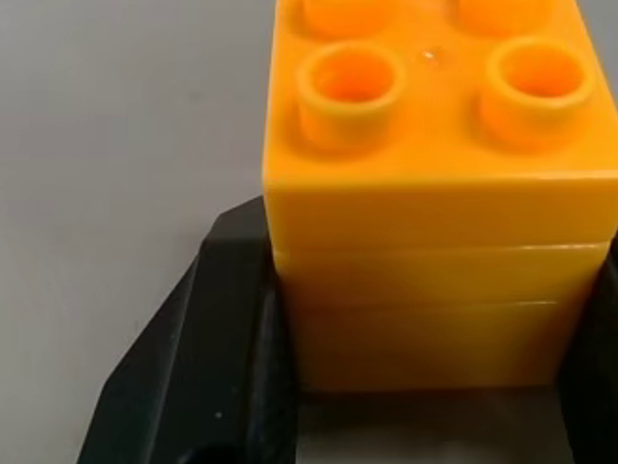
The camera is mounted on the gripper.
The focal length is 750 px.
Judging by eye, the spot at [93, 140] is 0.117 m from the camera.
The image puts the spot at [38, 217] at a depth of 0.109 m.
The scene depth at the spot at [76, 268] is 0.103 m.
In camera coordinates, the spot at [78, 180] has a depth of 0.113 m.
